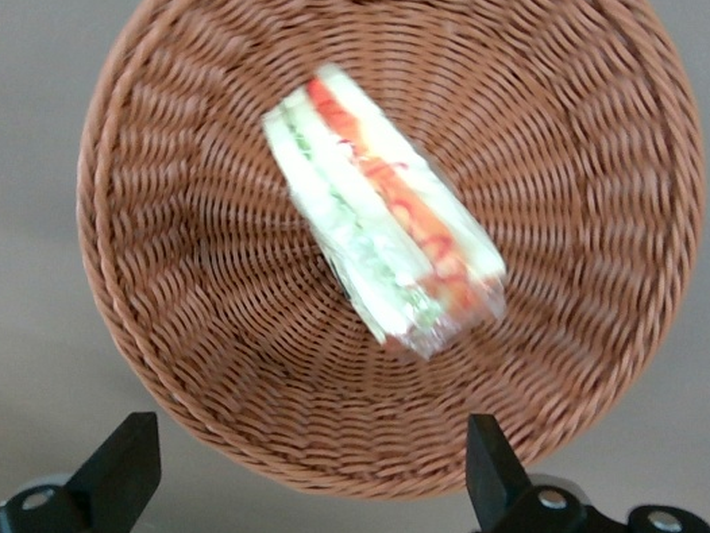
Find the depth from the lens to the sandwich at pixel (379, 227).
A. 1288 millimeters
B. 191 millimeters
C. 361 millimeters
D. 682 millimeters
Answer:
B
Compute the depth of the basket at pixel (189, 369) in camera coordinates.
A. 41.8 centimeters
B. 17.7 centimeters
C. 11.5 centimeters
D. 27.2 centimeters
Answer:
D
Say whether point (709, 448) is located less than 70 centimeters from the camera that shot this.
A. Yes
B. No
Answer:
A
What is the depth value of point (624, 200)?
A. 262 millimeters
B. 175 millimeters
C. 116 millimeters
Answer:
A
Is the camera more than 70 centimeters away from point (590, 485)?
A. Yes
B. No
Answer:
B
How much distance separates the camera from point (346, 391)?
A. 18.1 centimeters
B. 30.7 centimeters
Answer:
B
